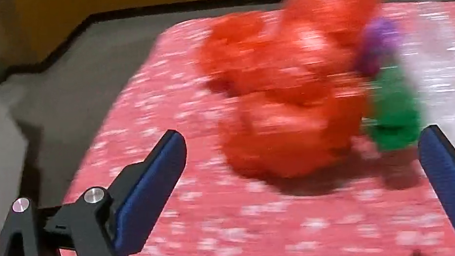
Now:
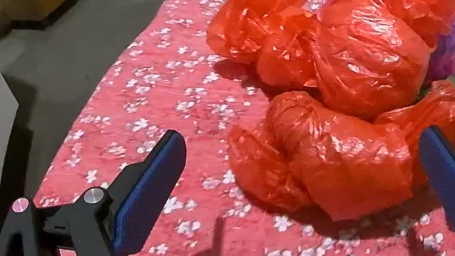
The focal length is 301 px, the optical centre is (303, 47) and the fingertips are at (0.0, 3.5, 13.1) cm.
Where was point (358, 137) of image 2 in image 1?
[293, 114]
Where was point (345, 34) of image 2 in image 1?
[288, 49]
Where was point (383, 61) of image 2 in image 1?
[312, 64]
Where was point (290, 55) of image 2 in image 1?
[255, 68]
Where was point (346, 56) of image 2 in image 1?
[288, 64]
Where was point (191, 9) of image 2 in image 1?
[181, 43]
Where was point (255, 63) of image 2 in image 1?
[232, 78]
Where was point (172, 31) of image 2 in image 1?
[166, 62]
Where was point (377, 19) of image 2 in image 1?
[309, 35]
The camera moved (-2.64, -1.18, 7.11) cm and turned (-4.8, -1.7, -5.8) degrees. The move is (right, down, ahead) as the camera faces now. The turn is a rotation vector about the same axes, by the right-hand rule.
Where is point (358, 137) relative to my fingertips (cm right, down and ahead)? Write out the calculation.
Match in image 1: (293, 114)
Lens distortion: small
Corrected for the turn = (293, 114) rotated by (4.8, 1.7, 5.8) degrees = (297, 87)
Parallax in x = 297 − 358 = -61 px
Pixels from centre = 297 − 303 = -6 px
Depth = (focal length × move right − pixels from centre × move ahead) / parallax = (301 × (-2.64) − (-6) × 7.11) / (-61) = (-794.64 − (-42.66)) / (-61) = -751.98 / (-61) = 12.3 cm
Right of the camera ≈ 2.4 cm
Down from the camera ≈ 3.9 cm
Offset = (right, down, depth) − fingertips = (2.4, 3.9, 12.3) − (0.0, 3.5, 13.1) = (2.4, 0.4, -0.8) cm
Would closing now pinch that exact spot? maybe
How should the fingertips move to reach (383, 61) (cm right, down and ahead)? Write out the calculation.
Match in image 1: (312, 64)
Lens distortion: small
Corrected for the turn = (312, 64) rotated by (4.8, 1.7, 5.8) degrees = (320, 40)
Parallax in x = 320 − 383 = -63 px
Pixels from centre = 320 − 303 = 17 px
Depth = (focal length × move right − pixels from centre × move ahead) / parallax = (301 × (-2.64) − 17 × 7.11) / (-63) = (-794.64 − 120.87) / (-63) = -915.51 / (-63) = 14.5 cm
Right of the camera = (x − centre x) × depth / focal length = (383 − 303) × 14.5 / 301 = 3.9 cm
Down from the camera = (y − centre y) × depth / focal length = (61 − 47) × 14.5 / 301 = 0.7 cm
Offset = (right, down, depth) − fingertips = (3.9, 0.7, 14.5) − (0.0, 3.5, 13.1) = (3.9, -2.8, 1.4) cm
Would closing now pinch that exact spot? no
